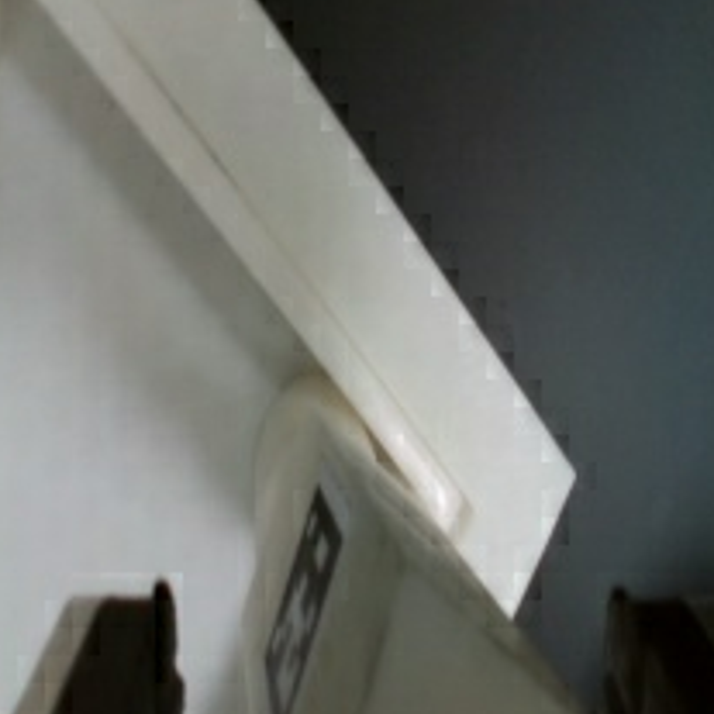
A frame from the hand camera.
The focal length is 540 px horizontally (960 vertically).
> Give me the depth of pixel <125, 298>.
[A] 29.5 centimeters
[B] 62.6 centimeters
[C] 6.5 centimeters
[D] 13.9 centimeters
D
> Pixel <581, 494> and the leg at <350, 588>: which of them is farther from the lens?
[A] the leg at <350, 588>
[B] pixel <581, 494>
B
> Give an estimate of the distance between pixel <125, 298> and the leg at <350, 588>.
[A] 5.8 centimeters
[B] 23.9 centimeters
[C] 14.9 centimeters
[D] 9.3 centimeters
D
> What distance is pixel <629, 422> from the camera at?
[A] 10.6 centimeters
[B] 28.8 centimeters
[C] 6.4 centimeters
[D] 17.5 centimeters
D
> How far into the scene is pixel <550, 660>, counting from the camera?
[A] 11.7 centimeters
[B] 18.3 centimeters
B
